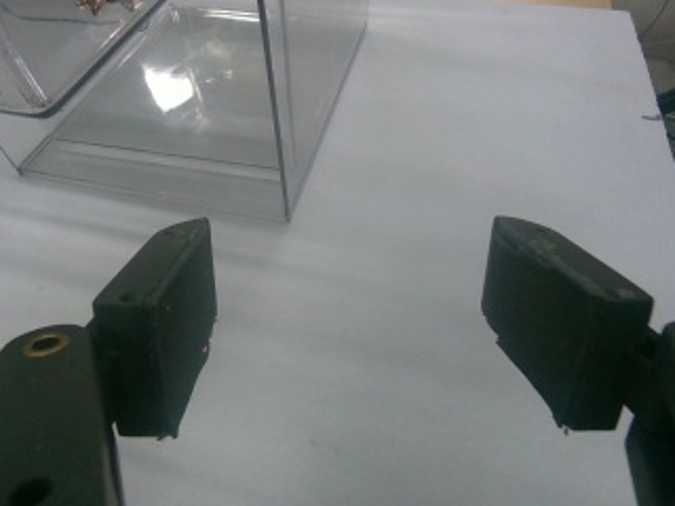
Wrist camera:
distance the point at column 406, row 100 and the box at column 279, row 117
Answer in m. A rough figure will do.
0.13 m
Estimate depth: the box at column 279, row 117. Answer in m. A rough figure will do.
0.17 m
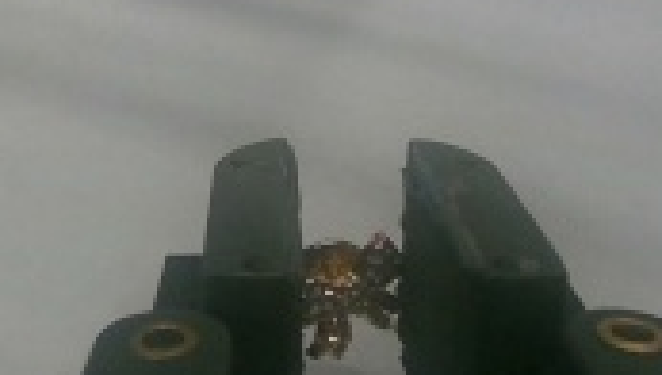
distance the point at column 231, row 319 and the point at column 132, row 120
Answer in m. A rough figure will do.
0.08 m
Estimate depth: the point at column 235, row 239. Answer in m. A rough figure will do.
0.09 m
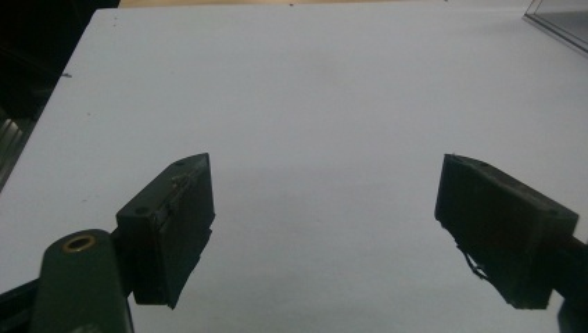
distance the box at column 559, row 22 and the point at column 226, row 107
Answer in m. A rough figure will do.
0.39 m
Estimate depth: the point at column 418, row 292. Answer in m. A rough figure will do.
0.14 m
